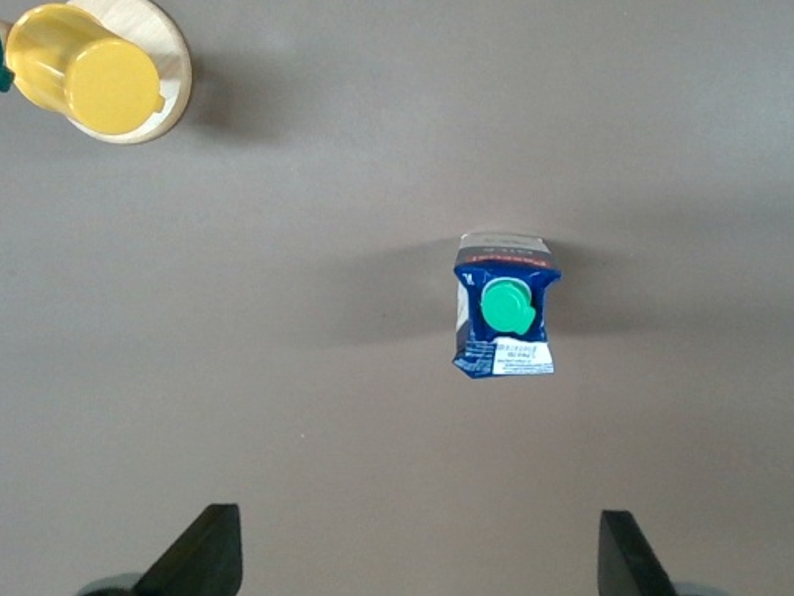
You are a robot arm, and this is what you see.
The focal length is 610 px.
**Point to the yellow cup. It may not be in the frame, in which case answer 'unknown'.**
(101, 79)

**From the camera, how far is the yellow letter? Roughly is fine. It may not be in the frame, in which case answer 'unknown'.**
unknown

